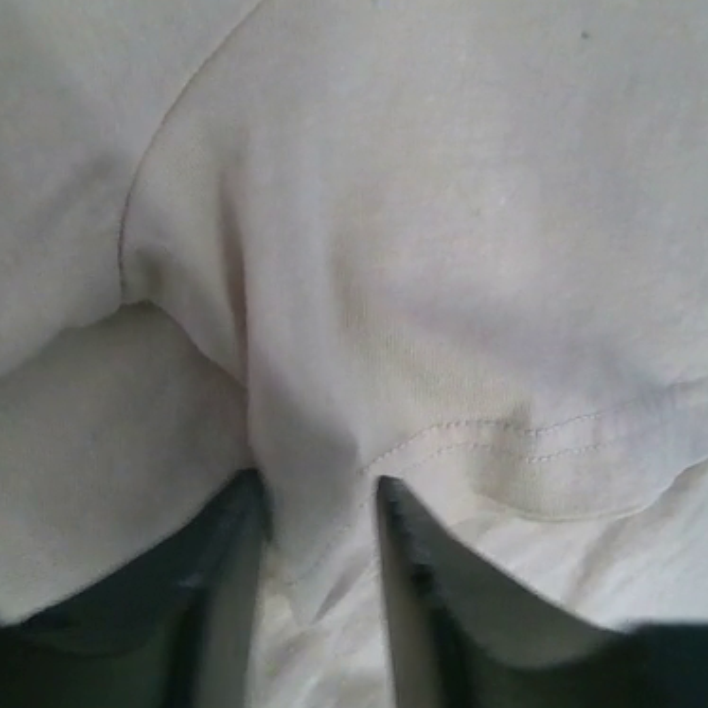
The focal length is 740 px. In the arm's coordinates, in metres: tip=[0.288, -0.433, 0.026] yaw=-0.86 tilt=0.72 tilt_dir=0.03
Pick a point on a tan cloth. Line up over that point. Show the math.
Tan cloth: at (542, 228)
Spot straight below the gripper: (319, 490)
Offset right in the image ≈ 0.057 m
Offset up in the image ≈ 0.050 m
Image right, in the arm's axes = (cos(yaw), sin(yaw)) = (cos(-0.86), sin(-0.86)) = (0.652, -0.758)
Image up, in the arm's axes = (-sin(yaw), cos(yaw)) = (0.758, 0.652)
Move = offset right * image right + offset up * image up = 0.057 * (0.652, -0.758) + 0.050 * (0.758, 0.652) = (0.075, -0.011) m
Target = tip + move = (0.288, -0.433) + (0.075, -0.011) = (0.363, -0.444) m
Distance to move = sqrt(0.075^2 + (-0.011)^2) = 0.076 m
Lined up before moving (within 0.02 m)? 0.076 >= 0.02, so no
